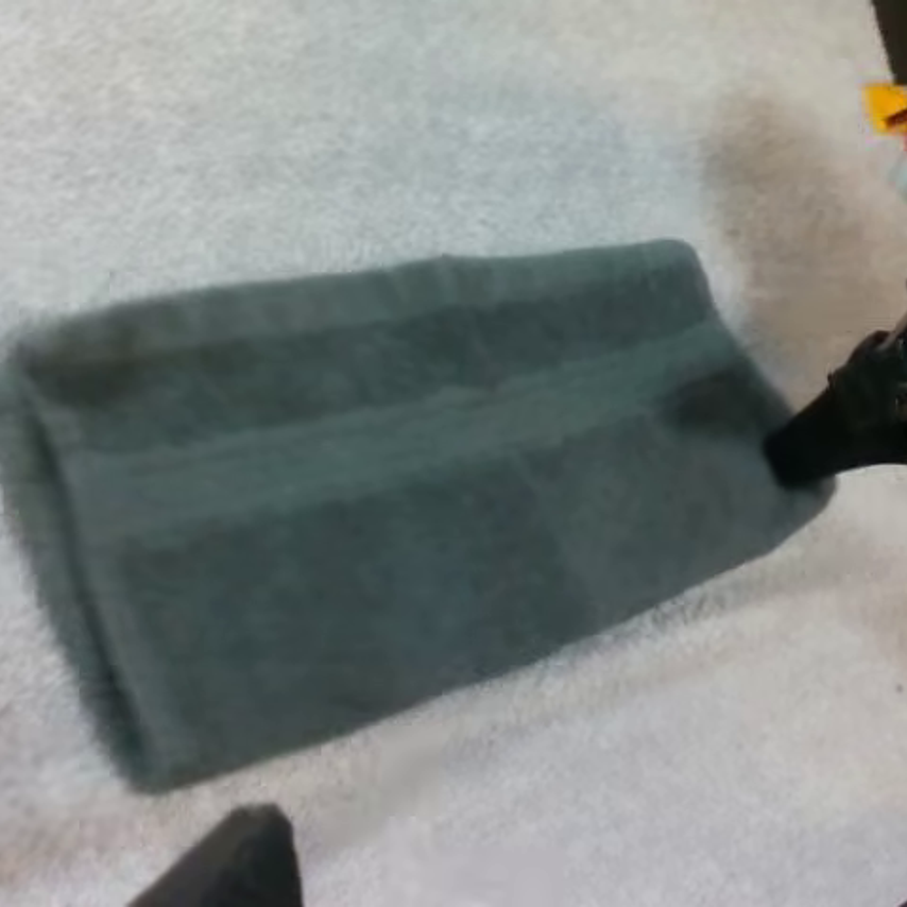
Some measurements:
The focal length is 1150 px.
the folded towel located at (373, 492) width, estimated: 13.6 cm
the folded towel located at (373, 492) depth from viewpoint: 35.7 cm
